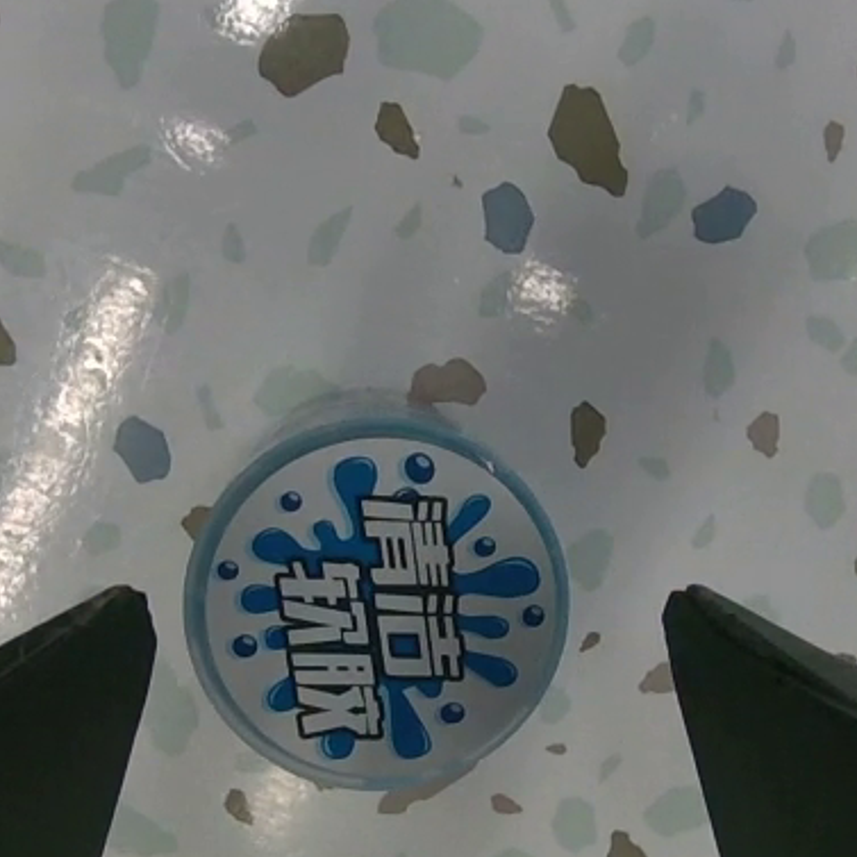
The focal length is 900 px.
- the blue-patterned tape roll at 378,619 distance (gripper tips): 0.5 centimeters
